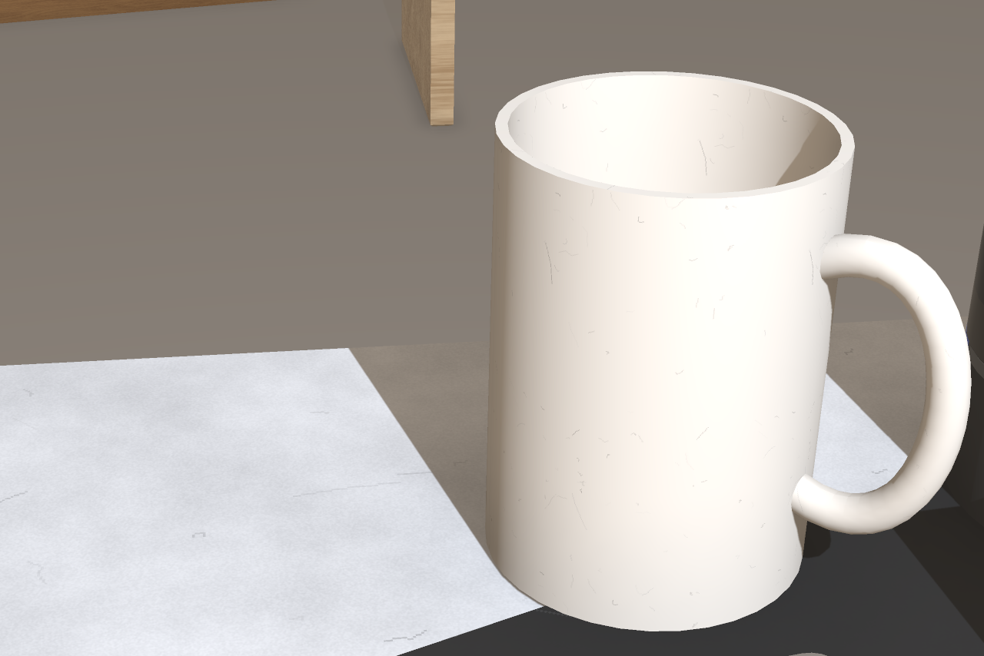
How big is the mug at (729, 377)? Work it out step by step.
Real size: about 13.6 cm
Endpoints: (724, 622), (737, 79)
Size in the image = sqrt((737 - 724)^2 + (622 - 79)^2) = 543 px
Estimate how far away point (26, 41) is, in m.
3.474
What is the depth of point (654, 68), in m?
3.405
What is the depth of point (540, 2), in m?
3.797
